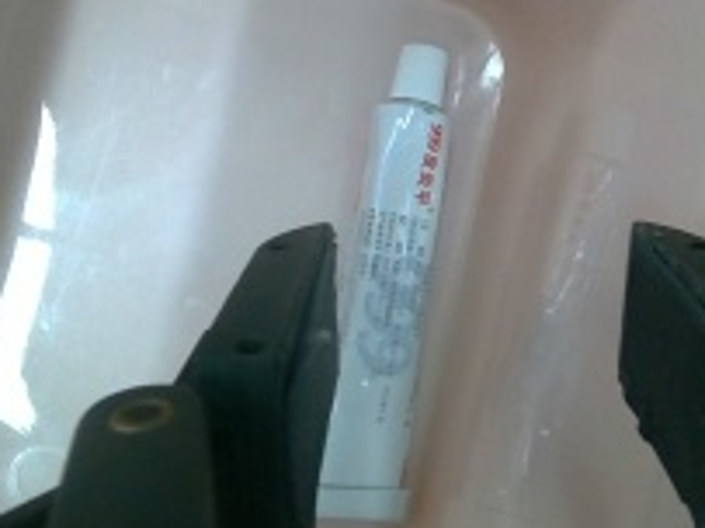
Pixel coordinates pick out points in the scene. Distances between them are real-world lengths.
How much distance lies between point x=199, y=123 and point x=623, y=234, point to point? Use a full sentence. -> The estimated distance from point x=623, y=234 to point x=199, y=123 is 12.2 cm.
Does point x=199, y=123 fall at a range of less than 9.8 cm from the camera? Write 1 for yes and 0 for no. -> 0
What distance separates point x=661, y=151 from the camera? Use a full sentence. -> Point x=661, y=151 lies at roughly 12.6 cm from the camera.
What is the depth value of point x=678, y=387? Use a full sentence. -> In this image, the depth of point x=678, y=387 is roughly 8.0 cm.
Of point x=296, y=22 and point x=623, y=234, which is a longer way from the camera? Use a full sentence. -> Between point x=296, y=22 and point x=623, y=234, the greater distance from the camera belongs to point x=296, y=22.
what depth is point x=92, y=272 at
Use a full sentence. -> The camera sees point x=92, y=272 at a depth of 20.4 cm.
